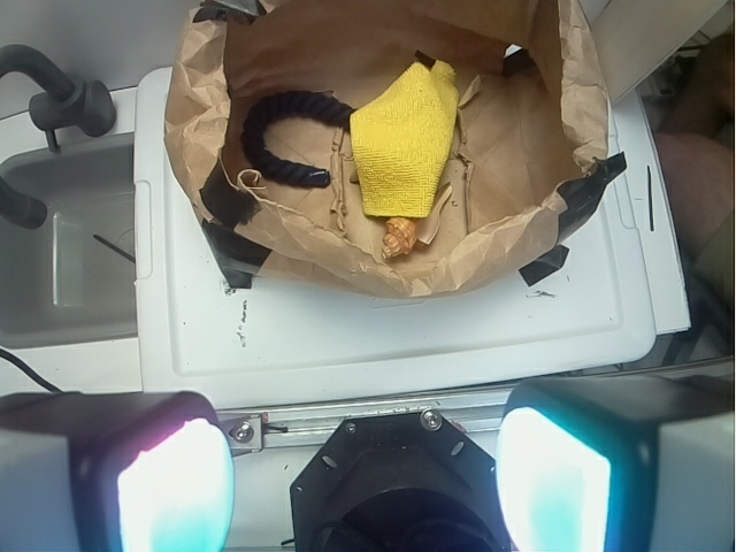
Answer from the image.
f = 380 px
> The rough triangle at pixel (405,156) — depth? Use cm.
26.3 cm.
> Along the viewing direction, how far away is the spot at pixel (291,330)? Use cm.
29.4 cm.
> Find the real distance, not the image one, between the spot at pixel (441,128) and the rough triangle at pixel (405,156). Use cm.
3.6 cm.
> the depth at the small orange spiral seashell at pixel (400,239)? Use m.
0.280 m.
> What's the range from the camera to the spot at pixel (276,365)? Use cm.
29.2 cm.
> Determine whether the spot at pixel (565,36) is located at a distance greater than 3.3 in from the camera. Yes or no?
Yes.
